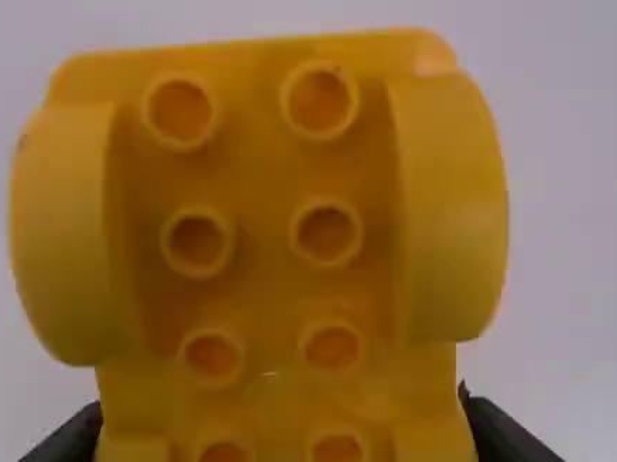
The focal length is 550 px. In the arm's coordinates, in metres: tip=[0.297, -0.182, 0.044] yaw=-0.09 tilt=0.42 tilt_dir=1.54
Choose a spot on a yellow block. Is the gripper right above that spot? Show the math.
Yellow block: pixel (263, 295)
Spot straight below the gripper: (290, 430)
Offset right in the image ≈ -0.002 m
Offset up in the image ≈ 0.027 m
Image right, in the arm's axes = (cos(yaw), sin(yaw)) = (cos(-0.09), sin(-0.09)) = (0.996, -0.090)
Image up, in the arm's axes = (-sin(yaw), cos(yaw)) = (0.090, 0.996)
Move = offset right * image right + offset up * image up = -0.002 * (0.996, -0.090) + 0.027 * (0.090, 0.996) = (0.000, 0.027) m
Goal = tip + move = (0.297, -0.182) + (0.000, 0.027) = (0.297, -0.155) m
Length of the move = sqrt(0.000^2 + 0.027^2) = 0.027 m
Lined up (within 0.02 m)? 0.027 >= 0.02, so no
